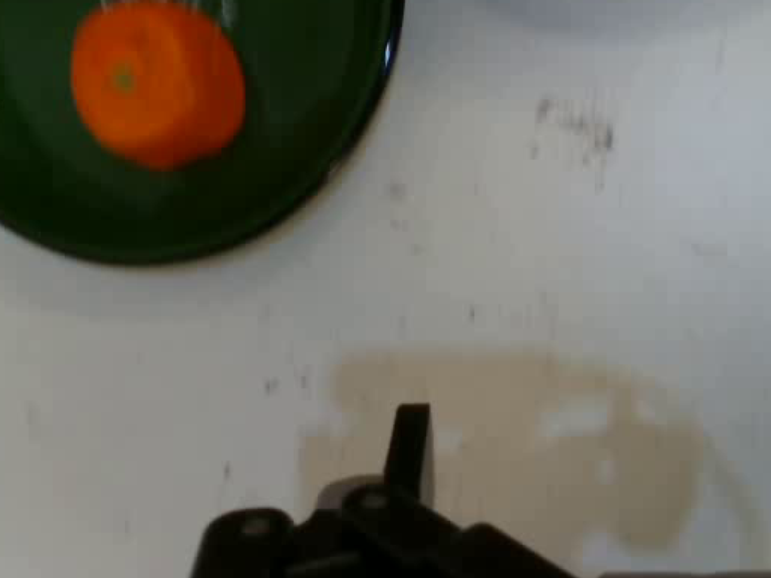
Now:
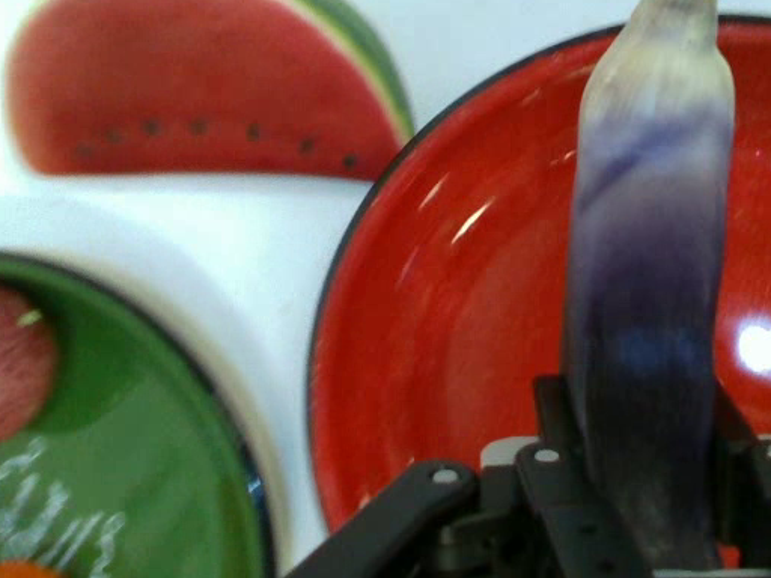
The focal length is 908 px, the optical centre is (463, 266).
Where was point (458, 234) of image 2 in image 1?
out of view
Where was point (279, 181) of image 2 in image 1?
out of view
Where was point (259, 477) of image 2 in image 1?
out of view
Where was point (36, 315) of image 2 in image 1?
out of view
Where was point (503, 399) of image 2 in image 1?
out of view
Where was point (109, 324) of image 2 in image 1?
out of view
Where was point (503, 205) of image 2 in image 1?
out of view
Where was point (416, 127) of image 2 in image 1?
out of view
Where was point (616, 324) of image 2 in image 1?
out of view
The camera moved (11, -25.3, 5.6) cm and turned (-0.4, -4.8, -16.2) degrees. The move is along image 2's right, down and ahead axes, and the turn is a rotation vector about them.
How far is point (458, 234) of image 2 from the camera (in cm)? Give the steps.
In image 1: out of view, so can't triangulate
Depth ≈ 31.5 cm
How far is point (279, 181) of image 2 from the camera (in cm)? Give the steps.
In image 1: out of view, so can't triangulate
Depth ≈ 33.3 cm
